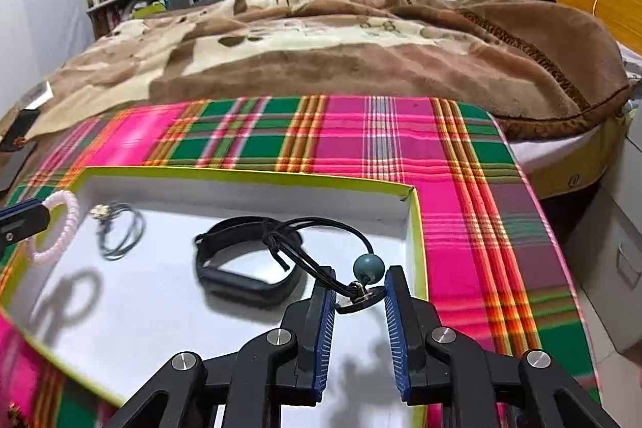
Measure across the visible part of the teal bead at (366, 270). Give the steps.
Real size ≈ 1.4 cm
Edge pixels: (354, 276), (383, 262)
Size in pixels = √((383 − 354)² + (276 − 262)²) = 32 px
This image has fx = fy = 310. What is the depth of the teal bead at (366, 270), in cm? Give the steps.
Depth = focal length × real size / size in pixels = 310 × 1.4 / 32 = 13.6 cm
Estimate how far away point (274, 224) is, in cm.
18.4
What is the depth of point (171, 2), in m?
1.64
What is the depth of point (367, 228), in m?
0.20
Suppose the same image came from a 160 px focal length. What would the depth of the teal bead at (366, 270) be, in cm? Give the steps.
Depth = focal length × real size / size in pixels = 160 × 1.4 / 32 = 7.0 cm
